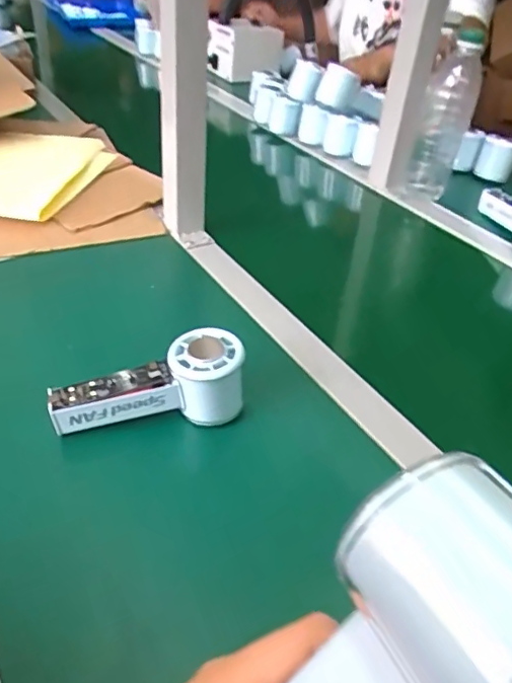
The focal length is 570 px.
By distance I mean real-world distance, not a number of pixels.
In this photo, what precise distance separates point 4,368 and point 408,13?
70.4 cm

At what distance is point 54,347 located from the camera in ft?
2.533

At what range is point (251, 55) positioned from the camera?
1334mm

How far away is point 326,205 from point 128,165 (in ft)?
1.197

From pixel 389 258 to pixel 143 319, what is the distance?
0.418 m

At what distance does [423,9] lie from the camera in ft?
2.380

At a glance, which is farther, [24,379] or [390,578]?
[24,379]

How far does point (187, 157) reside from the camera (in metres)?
0.656

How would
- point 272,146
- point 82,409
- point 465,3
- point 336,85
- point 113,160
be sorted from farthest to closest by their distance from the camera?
point 465,3, point 272,146, point 336,85, point 113,160, point 82,409

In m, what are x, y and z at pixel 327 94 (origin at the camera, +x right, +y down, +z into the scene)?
(0.118, -0.408, 0.950)

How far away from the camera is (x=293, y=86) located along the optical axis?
0.993 meters

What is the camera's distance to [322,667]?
0.582ft

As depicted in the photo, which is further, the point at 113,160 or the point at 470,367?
the point at 470,367

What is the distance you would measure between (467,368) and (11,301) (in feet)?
2.759

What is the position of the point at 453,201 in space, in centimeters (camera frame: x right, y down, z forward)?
(33.0, -23.5, 97.1)

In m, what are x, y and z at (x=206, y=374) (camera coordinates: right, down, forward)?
(-0.037, 0.025, 0.422)

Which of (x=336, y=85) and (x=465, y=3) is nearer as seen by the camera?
(x=336, y=85)

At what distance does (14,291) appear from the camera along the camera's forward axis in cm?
67.0

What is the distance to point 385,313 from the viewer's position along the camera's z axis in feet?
3.404

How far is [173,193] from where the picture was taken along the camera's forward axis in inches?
27.01

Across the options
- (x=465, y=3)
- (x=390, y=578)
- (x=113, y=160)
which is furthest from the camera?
(x=465, y=3)

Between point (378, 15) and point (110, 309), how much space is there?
1.281 meters

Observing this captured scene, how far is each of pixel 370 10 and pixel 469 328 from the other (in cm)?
103.0
